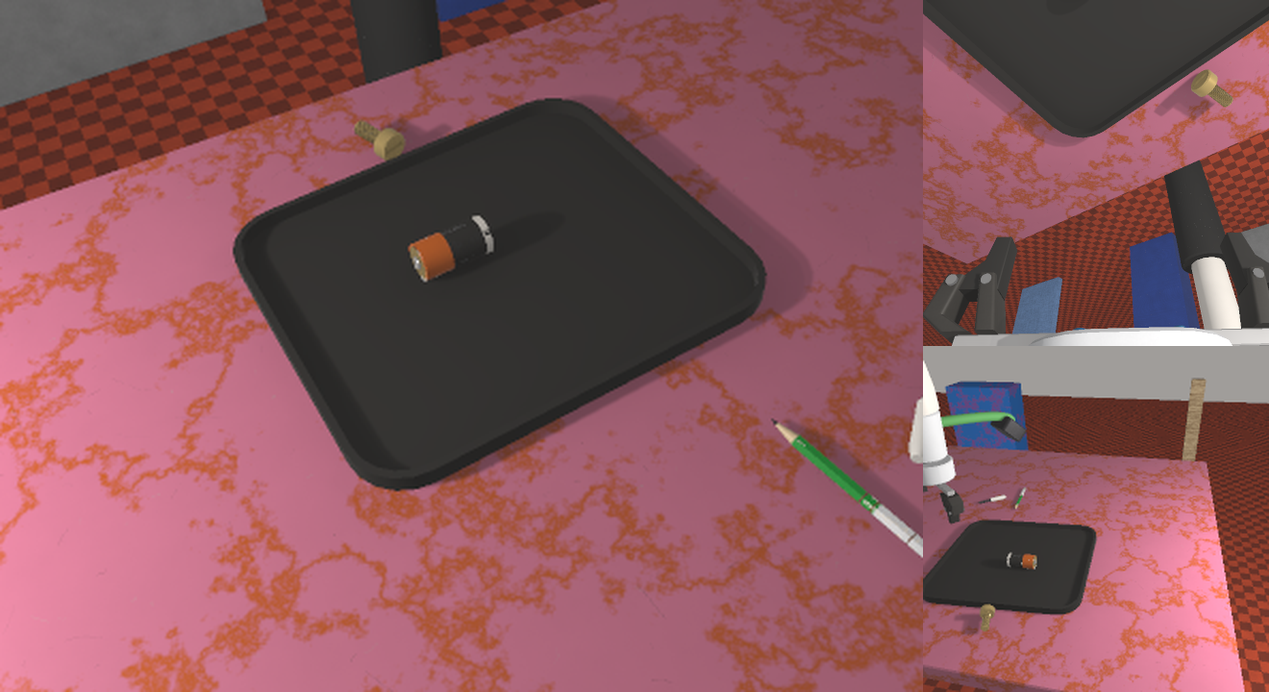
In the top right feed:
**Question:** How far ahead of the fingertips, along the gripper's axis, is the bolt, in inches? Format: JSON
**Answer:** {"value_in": 5.9}

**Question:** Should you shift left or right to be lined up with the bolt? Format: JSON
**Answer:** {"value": "right"}

